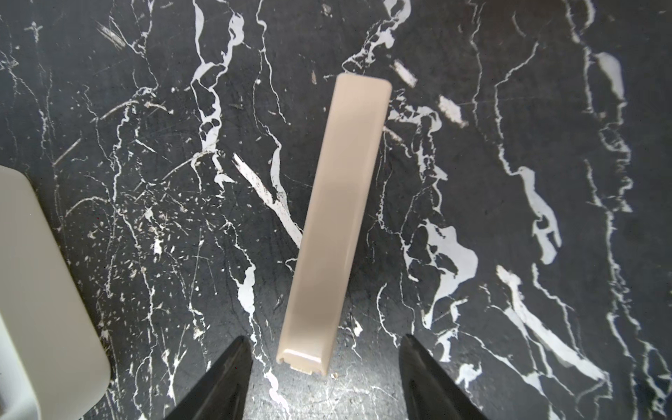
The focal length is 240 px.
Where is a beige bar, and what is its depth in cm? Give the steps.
Position in the image: (358, 111)
Opposite edges: (306, 218), (360, 229)
Apparent span = sqrt((360 - 306)^2 + (229 - 218)^2) = 55 px
Physical span ≈ 2.6 cm
Distance = focal length * physical span / apparent span = 240 * 2.6 / 55 = 11.3 cm
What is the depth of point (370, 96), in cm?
11.0
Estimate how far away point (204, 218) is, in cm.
15.5
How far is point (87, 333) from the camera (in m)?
0.154
